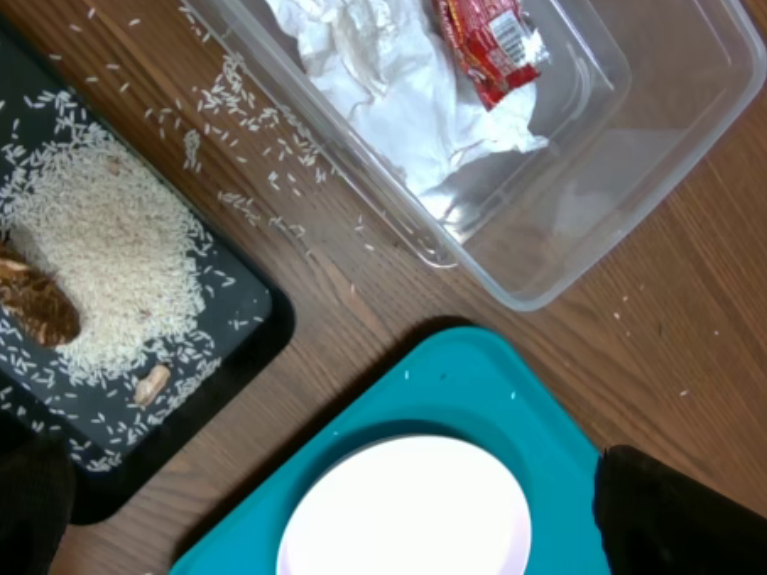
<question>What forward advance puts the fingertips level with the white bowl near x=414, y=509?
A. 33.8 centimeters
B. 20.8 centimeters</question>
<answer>B.</answer>
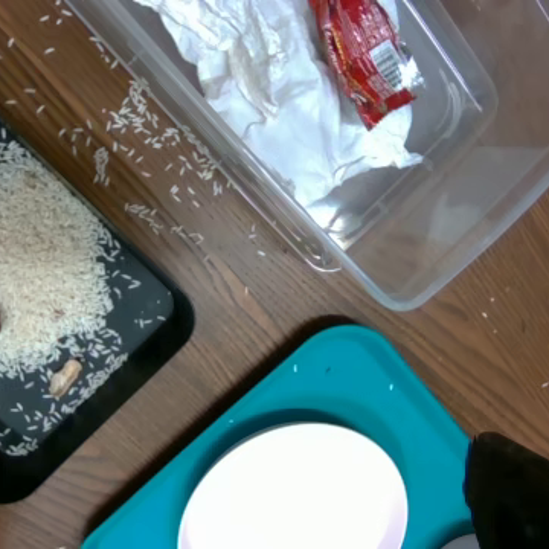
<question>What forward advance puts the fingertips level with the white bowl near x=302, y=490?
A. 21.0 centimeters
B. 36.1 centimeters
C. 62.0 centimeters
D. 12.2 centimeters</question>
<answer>A.</answer>
